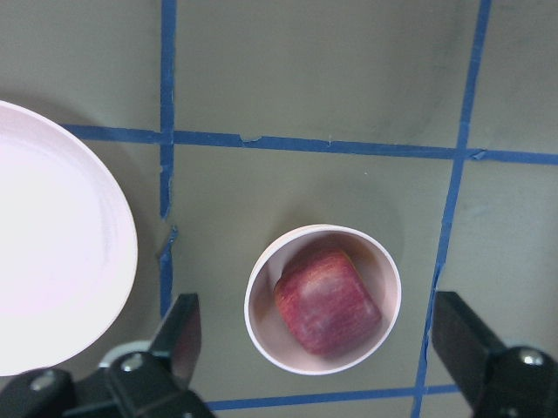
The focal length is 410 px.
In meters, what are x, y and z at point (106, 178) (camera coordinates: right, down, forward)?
(-0.119, -0.020, 0.270)

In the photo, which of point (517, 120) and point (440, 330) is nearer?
point (440, 330)

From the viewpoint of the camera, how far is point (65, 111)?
0.917 feet

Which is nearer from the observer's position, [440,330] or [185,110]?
[440,330]

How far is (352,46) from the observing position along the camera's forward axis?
30.5cm

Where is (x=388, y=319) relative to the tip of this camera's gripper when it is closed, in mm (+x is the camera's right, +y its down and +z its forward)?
(64, 44, 143)

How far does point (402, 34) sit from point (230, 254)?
0.216m

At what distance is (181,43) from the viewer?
283mm

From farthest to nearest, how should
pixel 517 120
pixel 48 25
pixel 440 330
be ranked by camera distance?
pixel 517 120 > pixel 48 25 > pixel 440 330

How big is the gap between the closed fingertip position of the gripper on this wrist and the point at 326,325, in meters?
0.130

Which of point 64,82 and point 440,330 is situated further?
point 64,82

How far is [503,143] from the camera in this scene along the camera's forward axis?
348 millimetres

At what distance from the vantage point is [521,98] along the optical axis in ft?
1.120

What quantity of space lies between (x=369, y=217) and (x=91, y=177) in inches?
8.44

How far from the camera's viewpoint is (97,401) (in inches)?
3.73

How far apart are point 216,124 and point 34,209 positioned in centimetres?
14.1

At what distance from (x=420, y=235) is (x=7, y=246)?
0.322m

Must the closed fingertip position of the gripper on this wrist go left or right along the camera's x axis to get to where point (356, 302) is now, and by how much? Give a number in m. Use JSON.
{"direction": "right", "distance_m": 0.037}

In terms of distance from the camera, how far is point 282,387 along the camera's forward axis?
36.6 cm

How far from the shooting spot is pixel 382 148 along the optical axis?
0.329 meters

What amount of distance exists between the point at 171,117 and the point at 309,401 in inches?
10.92

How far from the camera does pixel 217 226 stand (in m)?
0.319

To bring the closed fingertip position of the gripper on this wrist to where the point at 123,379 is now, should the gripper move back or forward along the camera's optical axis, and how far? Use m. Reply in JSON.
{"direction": "back", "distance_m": 0.066}

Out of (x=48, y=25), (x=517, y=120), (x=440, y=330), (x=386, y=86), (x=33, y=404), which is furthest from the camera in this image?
(x=517, y=120)

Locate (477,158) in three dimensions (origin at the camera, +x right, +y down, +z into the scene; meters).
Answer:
(0.163, -0.042, 0.347)

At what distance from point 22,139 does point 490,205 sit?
369 millimetres

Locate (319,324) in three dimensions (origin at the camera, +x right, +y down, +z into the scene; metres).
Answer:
(0.023, 0.080, 0.280)
